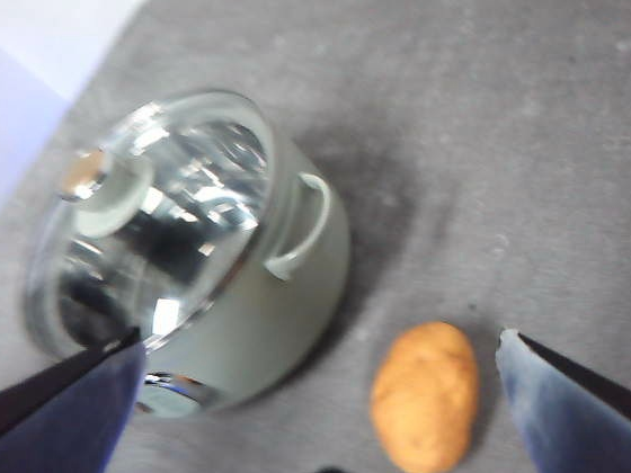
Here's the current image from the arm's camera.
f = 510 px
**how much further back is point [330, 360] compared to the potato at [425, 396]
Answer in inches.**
About 4.0 inches.

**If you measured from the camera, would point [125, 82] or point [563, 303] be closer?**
Point [563, 303].

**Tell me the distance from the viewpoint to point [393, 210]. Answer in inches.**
About 17.7 inches.

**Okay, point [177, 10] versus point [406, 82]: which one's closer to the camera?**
Point [406, 82].

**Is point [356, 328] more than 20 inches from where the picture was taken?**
No.

